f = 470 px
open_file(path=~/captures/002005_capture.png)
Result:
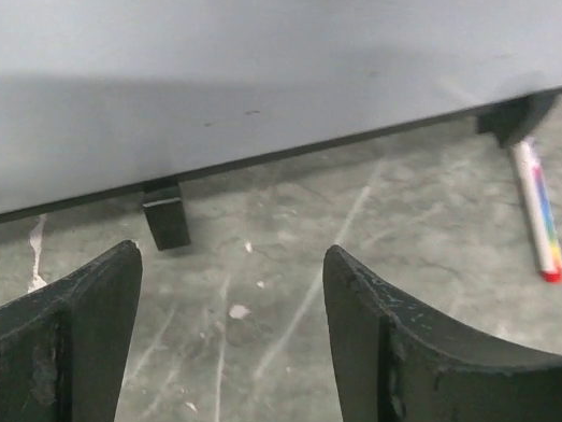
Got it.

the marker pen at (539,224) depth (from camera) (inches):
9.6
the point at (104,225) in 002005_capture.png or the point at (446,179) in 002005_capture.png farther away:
point at (446,179) in 002005_capture.png
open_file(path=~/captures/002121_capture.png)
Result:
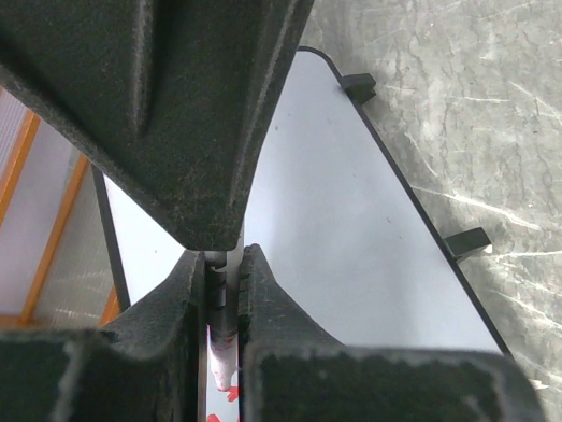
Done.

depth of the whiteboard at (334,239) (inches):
11.5
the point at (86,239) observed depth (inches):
23.2
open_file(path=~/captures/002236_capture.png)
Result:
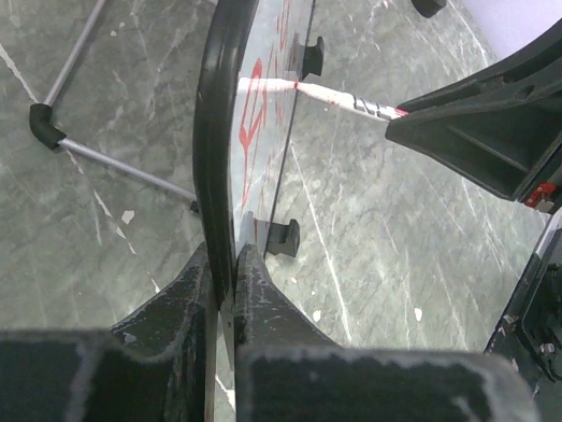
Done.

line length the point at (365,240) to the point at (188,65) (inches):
7.3
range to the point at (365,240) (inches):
14.4
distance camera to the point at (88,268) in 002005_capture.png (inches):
4.5
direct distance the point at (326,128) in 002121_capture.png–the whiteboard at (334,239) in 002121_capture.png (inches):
3.9
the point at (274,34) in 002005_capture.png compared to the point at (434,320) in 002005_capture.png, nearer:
point at (434,320) in 002005_capture.png
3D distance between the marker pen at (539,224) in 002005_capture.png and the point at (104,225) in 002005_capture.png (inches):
8.3
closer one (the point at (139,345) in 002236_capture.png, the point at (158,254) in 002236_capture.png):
point at (139,345) in 002236_capture.png
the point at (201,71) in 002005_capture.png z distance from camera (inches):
4.7
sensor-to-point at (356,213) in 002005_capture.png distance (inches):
8.5
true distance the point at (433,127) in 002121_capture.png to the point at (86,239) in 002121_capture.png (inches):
17.6
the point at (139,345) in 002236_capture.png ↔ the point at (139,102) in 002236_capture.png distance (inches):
9.4
